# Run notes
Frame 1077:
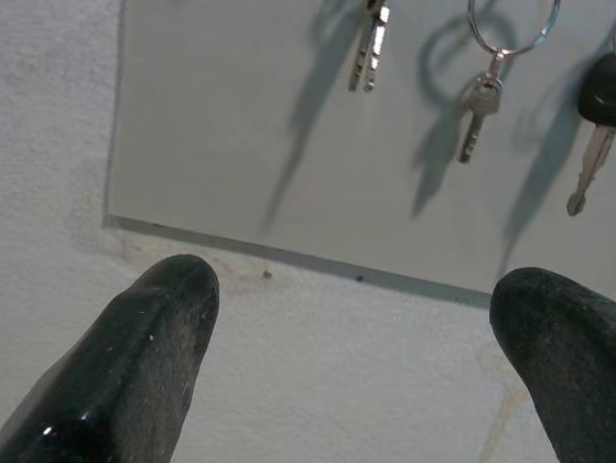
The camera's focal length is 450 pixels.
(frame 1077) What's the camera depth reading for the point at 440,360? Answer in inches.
11.0
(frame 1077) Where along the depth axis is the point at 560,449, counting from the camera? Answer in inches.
3.0
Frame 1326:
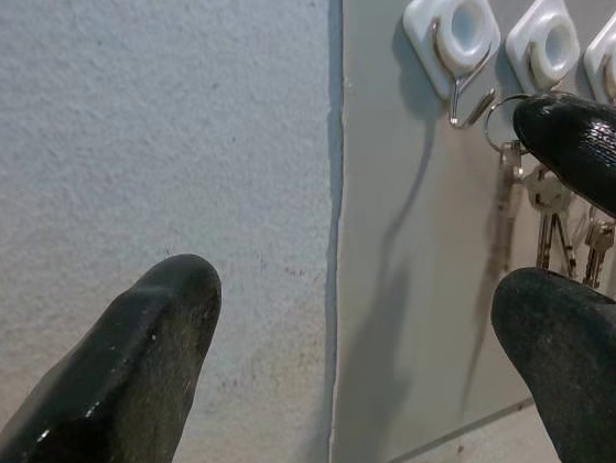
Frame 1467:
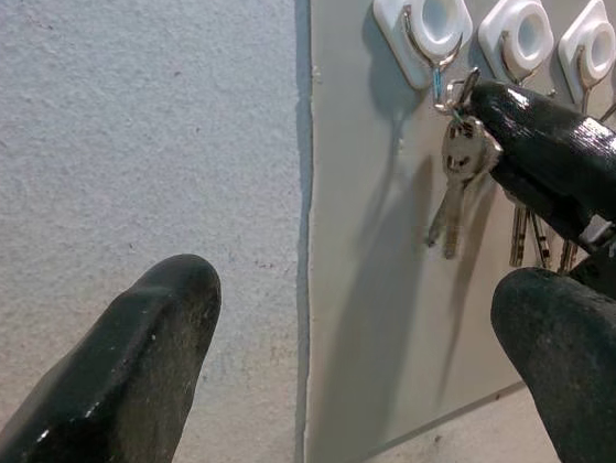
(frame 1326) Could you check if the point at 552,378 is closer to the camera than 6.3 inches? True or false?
True.
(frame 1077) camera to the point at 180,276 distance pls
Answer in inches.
3.4
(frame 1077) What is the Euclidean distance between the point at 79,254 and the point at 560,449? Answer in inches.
10.0
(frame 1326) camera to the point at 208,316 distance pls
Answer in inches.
3.7
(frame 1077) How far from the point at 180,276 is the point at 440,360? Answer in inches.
9.2
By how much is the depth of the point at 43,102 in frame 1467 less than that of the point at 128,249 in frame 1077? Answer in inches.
5.3
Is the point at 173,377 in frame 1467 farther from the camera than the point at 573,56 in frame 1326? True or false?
False.
